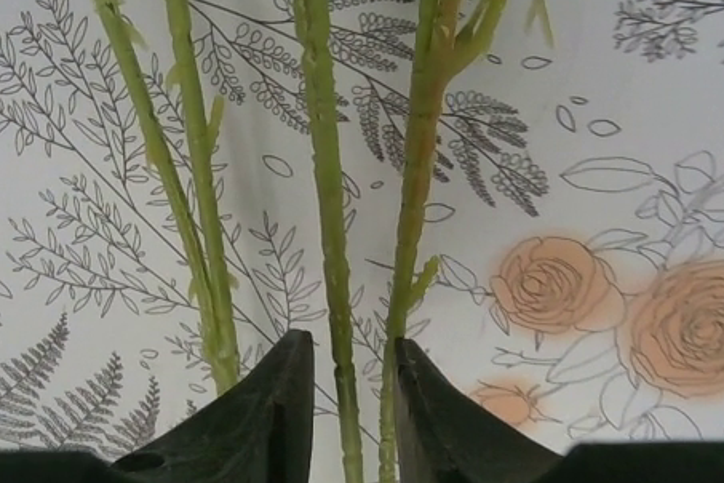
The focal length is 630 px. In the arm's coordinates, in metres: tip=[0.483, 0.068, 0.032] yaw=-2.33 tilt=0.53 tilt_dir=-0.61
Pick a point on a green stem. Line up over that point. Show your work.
Green stem: at (119, 27)
Going straight down, the gripper lands at: (357, 315)
Offset right in the picture ≈ -0.055 m
Offset up in the picture ≈ 0.072 m
Picture right, in the arm's axes = (cos(yaw), sin(yaw)) = (cos(-2.33), sin(-2.33)) = (-0.688, -0.725)
Picture up, in the arm's axes = (-sin(yaw), cos(yaw)) = (0.725, -0.688)
Move = offset right × picture right + offset up × picture up = -0.055 × (-0.688, -0.725) + 0.072 × (0.725, -0.688) = (0.090, -0.010) m
New position = tip + move = (0.483, 0.068) + (0.090, -0.010) = (0.573, 0.058) m
Distance to move = √(0.090² + (-0.010)²) = 0.091 m
Lined up before the move (within 0.02 m)? 0.091 ≥ 0.02, so no
